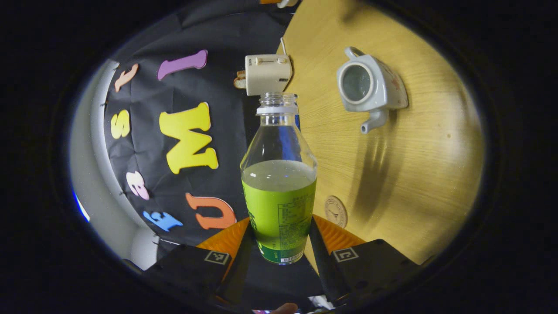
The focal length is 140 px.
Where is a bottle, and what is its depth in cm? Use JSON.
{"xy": [277, 164], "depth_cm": 9.2}
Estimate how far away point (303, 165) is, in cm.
9.5
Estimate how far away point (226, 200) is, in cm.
63.9
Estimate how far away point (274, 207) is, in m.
0.093
